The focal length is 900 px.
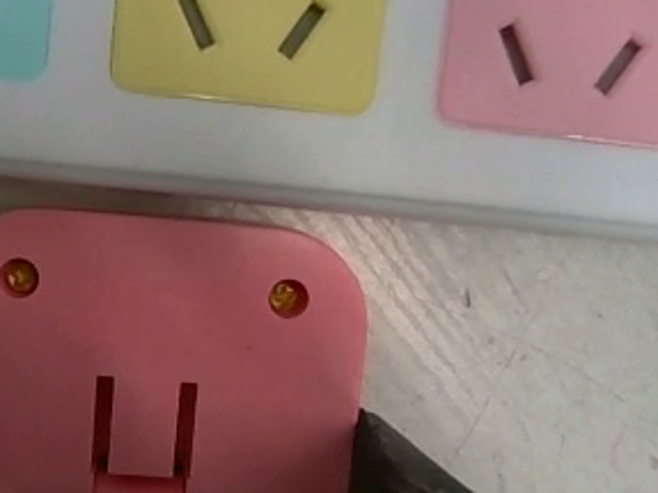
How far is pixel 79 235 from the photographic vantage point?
0.127 metres

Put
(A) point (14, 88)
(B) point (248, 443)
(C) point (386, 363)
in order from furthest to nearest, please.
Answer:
(C) point (386, 363), (B) point (248, 443), (A) point (14, 88)

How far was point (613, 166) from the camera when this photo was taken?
128 millimetres

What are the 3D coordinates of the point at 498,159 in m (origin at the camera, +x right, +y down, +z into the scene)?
(0.022, -0.011, 0.125)

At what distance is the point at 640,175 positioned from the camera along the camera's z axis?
128 mm

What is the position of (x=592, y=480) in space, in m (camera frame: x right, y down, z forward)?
(0.046, 0.042, 0.165)

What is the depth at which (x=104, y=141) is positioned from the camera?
115 mm

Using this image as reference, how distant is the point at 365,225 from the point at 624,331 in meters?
0.049

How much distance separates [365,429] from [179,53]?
0.060 meters

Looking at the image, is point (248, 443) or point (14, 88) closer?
point (14, 88)

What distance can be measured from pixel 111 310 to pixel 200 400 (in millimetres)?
19

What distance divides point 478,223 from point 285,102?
3.2 centimetres

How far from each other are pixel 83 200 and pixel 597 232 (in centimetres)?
7.7

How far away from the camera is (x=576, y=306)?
161 millimetres

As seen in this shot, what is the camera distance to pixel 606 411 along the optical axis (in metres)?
0.164

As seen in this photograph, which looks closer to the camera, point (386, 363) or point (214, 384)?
point (214, 384)

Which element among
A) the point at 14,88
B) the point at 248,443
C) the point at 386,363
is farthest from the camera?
the point at 386,363

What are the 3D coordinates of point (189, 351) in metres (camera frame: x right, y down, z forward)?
(-0.021, 0.016, 0.131)

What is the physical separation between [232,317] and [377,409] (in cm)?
3.7

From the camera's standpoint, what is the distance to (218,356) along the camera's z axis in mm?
131

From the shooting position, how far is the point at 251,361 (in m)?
0.132

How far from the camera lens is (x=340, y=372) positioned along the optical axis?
0.135 metres

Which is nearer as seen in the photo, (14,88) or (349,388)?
(14,88)
